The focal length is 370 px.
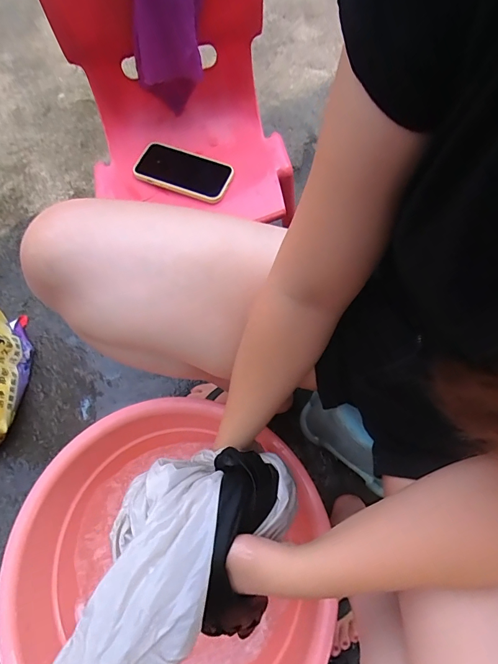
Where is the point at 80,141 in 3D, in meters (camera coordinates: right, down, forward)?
(-0.420, -0.475, 0.925)

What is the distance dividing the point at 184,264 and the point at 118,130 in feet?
1.16

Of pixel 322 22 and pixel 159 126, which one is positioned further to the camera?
pixel 322 22

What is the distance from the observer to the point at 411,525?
1.024ft

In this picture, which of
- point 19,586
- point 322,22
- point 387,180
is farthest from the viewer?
point 322,22

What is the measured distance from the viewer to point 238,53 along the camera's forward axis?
0.56 metres

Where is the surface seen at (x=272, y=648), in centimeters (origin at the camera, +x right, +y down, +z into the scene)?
(3.4, 44.9, 52.7)

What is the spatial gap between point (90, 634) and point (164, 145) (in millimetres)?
627

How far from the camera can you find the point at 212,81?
1.942 feet

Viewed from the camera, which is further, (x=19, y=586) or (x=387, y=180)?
(x=19, y=586)

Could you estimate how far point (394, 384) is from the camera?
34.9cm

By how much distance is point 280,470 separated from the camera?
0.41 metres

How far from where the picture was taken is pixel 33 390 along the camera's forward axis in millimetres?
736

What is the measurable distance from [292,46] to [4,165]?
84.1 centimetres

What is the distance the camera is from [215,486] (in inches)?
14.56

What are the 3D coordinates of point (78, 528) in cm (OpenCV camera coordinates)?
(-27.8, 32.0, 60.4)

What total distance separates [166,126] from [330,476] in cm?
66.3

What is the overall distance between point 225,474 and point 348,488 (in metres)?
0.34

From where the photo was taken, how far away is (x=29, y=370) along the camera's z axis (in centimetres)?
72.4

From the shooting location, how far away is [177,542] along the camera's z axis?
0.33 meters

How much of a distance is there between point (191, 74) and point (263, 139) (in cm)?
14.3

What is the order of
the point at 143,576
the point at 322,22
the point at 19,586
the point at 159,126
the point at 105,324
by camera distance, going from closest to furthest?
the point at 143,576, the point at 105,324, the point at 19,586, the point at 159,126, the point at 322,22

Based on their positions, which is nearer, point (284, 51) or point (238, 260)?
point (238, 260)
